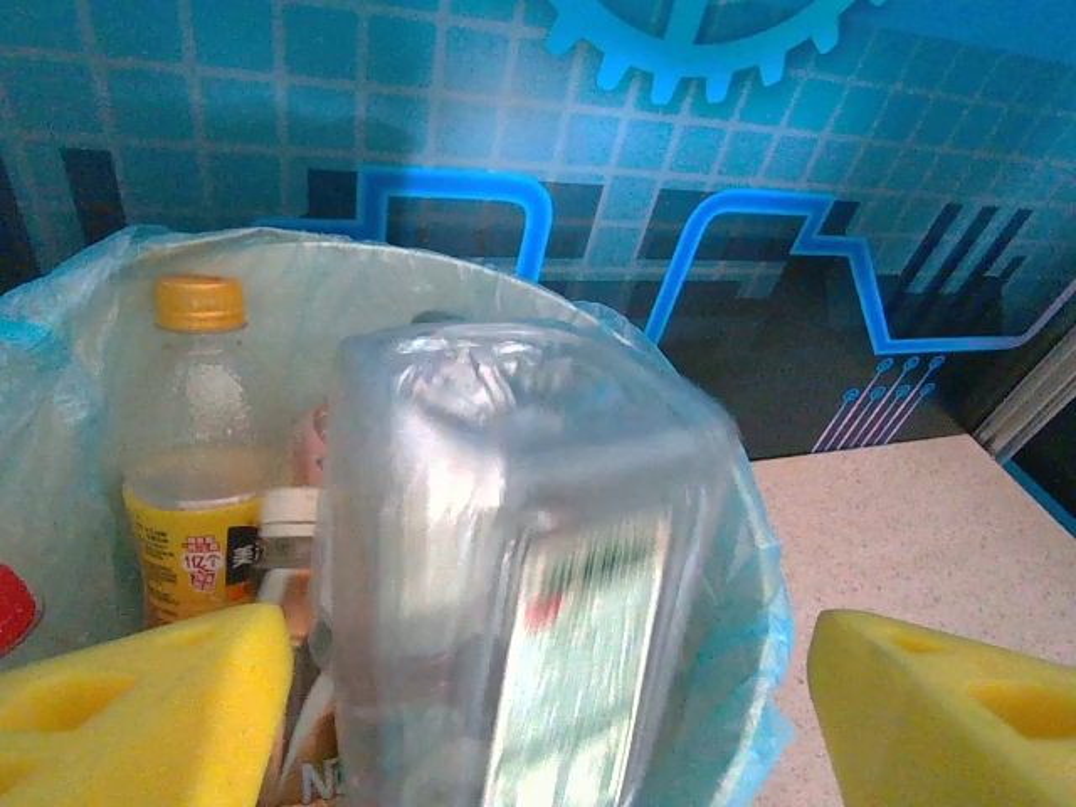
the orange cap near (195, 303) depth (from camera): 23 centimeters
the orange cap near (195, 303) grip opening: 2 centimeters
